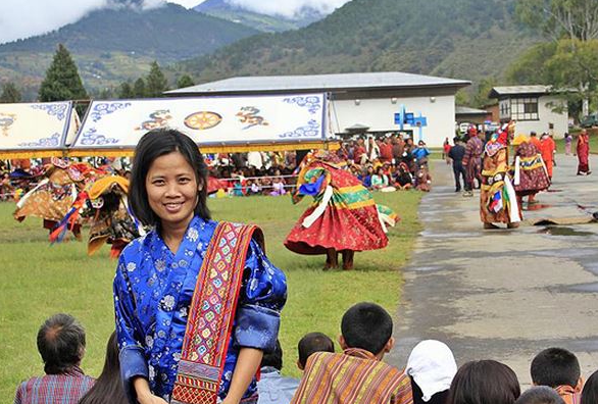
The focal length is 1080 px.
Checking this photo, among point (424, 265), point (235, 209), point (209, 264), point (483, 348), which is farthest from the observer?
point (235, 209)

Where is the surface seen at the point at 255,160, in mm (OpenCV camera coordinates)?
(-1610, -1534, 40195)

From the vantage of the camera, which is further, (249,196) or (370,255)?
(249,196)

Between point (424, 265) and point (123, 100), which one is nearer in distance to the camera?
point (424, 265)

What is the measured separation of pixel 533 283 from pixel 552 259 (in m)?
2.05

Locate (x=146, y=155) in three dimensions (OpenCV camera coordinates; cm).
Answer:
(-49, -15, 349)

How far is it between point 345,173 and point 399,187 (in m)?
19.8

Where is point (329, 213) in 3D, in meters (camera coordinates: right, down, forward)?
(0.37, 0.14, 13.29)

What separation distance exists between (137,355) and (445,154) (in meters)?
51.9

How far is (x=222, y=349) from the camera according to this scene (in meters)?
3.31

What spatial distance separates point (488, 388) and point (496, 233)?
44.7 feet

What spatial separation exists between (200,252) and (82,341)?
2.24 m

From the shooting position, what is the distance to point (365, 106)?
7430 centimetres

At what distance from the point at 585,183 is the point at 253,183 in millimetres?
10061

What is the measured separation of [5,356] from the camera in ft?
29.4

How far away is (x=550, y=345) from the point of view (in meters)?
8.77

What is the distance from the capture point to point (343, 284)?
12427 millimetres

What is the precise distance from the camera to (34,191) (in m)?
19.2

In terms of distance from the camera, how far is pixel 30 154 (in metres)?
28.1

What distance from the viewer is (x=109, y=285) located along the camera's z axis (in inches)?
513

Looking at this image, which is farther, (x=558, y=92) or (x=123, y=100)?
(x=558, y=92)

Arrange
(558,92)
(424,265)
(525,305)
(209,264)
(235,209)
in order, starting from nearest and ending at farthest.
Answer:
(209,264)
(525,305)
(424,265)
(235,209)
(558,92)

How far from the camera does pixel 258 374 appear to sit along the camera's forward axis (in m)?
3.51
